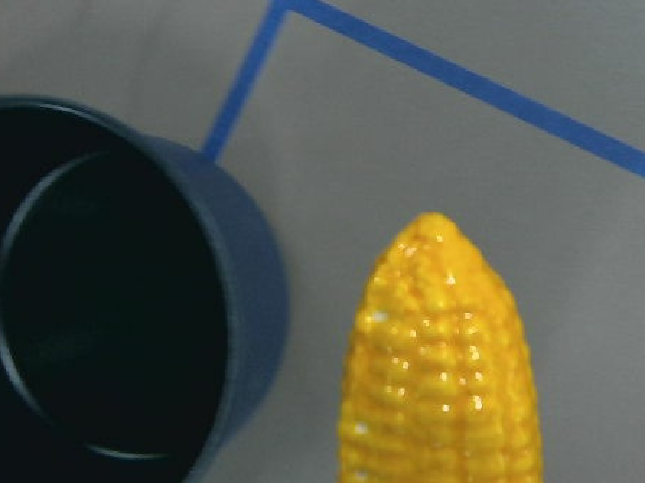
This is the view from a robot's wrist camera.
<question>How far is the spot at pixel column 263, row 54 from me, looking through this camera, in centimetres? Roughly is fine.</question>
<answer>About 32 centimetres from the camera.</answer>
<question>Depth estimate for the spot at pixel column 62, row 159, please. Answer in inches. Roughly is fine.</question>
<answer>Estimated at 13 inches.</answer>
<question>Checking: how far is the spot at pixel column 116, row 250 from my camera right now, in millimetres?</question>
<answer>Depth: 339 millimetres.</answer>
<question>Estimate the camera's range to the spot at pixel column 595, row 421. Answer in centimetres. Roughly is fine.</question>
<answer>29 centimetres.</answer>
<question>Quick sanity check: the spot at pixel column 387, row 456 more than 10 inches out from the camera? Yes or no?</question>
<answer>No</answer>
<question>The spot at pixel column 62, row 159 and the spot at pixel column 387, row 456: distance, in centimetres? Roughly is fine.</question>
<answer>~27 centimetres</answer>
